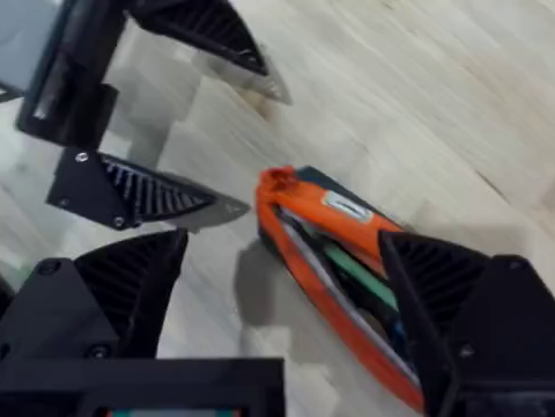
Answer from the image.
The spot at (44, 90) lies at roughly 25.1 cm from the camera.
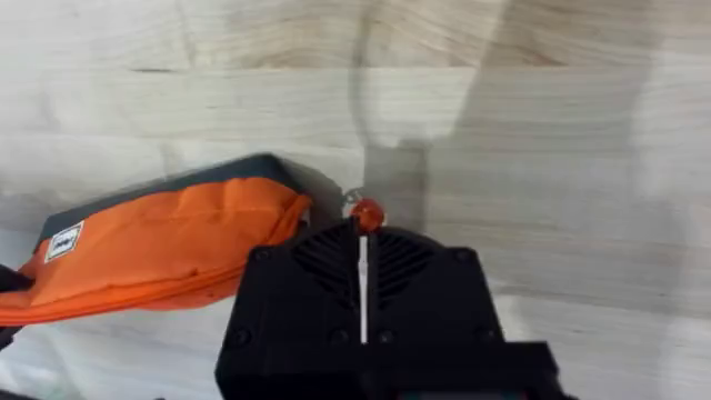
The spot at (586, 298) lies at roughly 24.5 cm from the camera.
